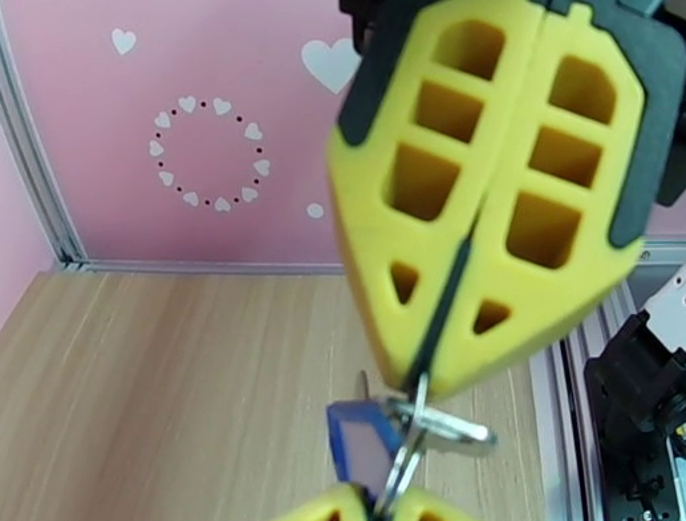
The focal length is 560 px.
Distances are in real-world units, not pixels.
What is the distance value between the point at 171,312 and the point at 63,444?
223mm

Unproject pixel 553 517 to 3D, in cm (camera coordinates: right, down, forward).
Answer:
(18.0, 22.7, 42.1)

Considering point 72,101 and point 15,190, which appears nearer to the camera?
point 72,101

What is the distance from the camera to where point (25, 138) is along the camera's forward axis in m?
0.71

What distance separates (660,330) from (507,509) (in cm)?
20.0

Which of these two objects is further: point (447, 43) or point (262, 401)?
point (262, 401)

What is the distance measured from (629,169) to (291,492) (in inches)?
18.29

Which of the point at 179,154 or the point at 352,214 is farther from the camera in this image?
the point at 179,154

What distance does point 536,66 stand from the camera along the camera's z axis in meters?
0.08

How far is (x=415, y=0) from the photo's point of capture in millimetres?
85

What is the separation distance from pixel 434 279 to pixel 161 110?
2.211ft

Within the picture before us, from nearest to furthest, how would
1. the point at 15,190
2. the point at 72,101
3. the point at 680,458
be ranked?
the point at 680,458
the point at 72,101
the point at 15,190

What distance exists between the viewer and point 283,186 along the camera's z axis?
722 millimetres

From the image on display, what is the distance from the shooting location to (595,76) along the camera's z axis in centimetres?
8.0

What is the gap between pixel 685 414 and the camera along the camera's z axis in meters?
0.36

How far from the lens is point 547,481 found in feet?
1.47

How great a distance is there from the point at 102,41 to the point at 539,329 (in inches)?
27.66

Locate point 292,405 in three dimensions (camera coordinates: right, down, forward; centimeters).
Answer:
(-5.2, 14.6, 55.0)

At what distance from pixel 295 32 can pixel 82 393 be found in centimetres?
48.0

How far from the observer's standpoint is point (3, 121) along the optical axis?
682mm

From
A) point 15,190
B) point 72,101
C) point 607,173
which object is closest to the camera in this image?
point 607,173

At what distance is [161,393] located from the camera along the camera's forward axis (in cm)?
57.7

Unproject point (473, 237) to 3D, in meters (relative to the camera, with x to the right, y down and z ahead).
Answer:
(0.019, -0.003, 0.080)
